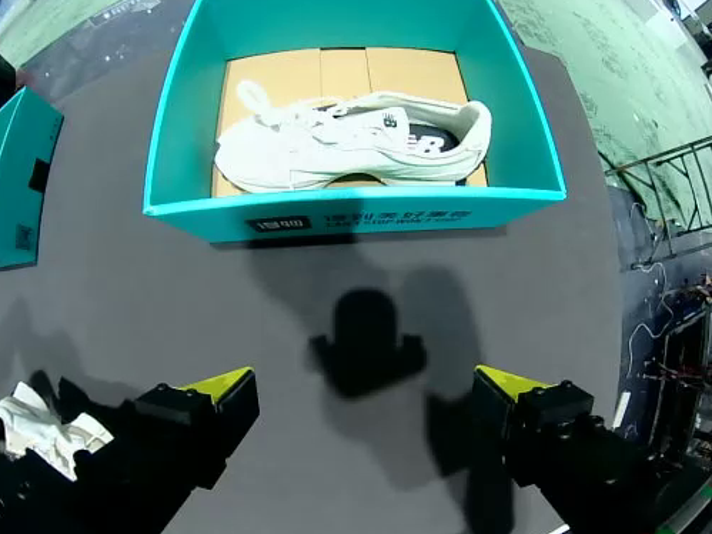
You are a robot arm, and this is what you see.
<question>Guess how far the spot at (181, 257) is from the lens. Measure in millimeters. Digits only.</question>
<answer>334</answer>
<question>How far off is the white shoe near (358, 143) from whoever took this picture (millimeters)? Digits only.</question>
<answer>246</answer>
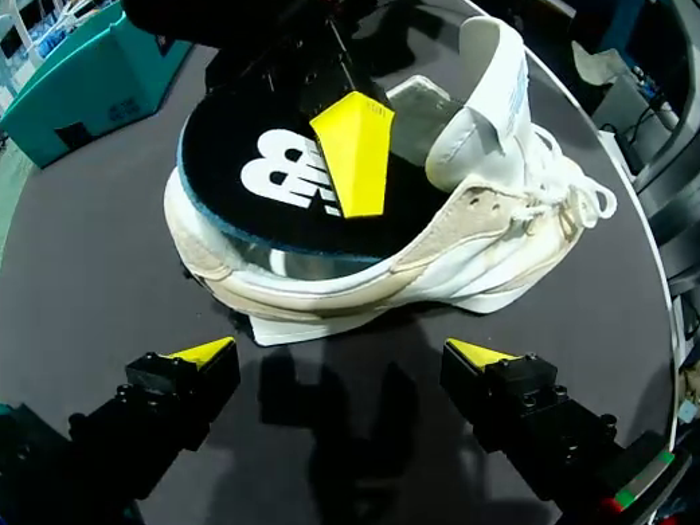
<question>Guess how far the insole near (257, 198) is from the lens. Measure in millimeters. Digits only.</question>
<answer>79</answer>
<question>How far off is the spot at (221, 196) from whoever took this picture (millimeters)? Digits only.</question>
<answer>73</answer>
